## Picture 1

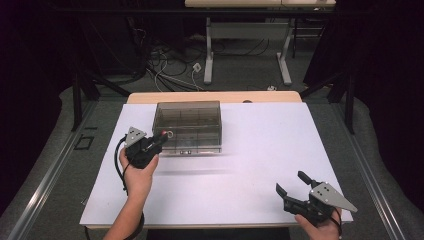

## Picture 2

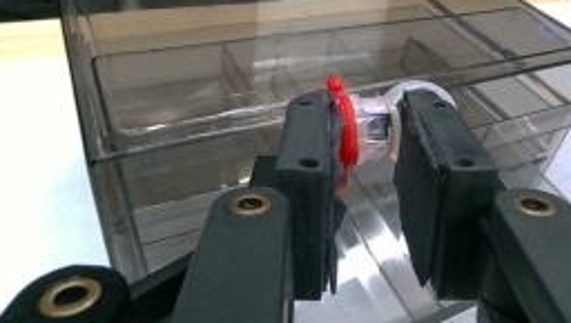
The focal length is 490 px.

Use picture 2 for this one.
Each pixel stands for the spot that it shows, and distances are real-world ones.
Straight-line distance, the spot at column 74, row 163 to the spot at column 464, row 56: 0.21 m.
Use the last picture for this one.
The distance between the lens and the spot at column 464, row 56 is 0.23 m.
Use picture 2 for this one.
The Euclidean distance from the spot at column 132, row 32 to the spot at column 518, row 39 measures 0.19 m.
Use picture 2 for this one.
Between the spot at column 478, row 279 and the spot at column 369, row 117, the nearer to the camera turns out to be the spot at column 478, row 279.
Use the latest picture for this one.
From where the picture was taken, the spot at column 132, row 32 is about 0.22 m away.
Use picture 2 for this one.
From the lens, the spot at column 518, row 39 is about 0.23 m away.
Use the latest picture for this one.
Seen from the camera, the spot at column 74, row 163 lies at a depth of 0.28 m.
